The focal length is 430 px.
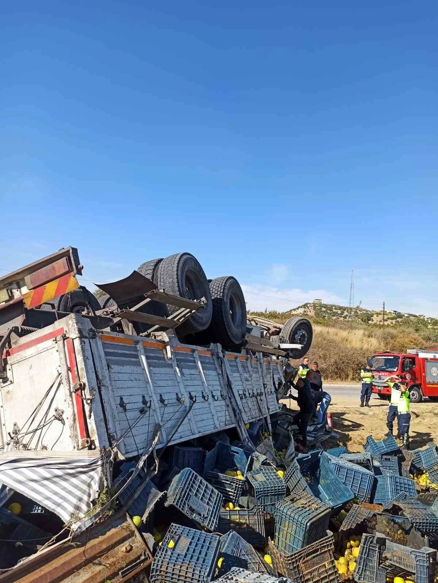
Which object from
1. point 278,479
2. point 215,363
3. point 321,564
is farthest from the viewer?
point 215,363

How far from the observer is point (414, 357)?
1703 centimetres

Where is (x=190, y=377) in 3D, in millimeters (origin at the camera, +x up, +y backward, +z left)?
(-1123, -5578, 377)

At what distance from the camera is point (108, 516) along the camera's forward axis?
11.9ft

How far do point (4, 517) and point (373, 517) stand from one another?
3.71 meters

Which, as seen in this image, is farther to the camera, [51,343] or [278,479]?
[278,479]

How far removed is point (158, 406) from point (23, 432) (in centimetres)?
135

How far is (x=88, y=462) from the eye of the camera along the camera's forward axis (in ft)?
11.7

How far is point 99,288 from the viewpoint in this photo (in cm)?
502

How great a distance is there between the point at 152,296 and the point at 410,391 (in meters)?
15.4

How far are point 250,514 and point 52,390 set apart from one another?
2328 mm

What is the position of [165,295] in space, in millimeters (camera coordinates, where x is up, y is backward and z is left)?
(-50, -5070, 641)

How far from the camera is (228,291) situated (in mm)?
7543

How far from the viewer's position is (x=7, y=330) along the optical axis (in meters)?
4.50

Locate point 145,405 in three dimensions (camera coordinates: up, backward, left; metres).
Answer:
(-1.20, -4.49, 0.77)

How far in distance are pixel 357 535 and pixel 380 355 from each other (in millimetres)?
13950

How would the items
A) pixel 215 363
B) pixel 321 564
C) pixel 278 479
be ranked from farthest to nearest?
pixel 215 363
pixel 278 479
pixel 321 564

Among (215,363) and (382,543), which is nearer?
(382,543)

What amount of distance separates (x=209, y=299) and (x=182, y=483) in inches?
136

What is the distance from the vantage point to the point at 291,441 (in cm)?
730

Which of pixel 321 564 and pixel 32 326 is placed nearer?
pixel 321 564

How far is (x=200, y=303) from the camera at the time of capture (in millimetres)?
5836

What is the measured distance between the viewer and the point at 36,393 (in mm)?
4125
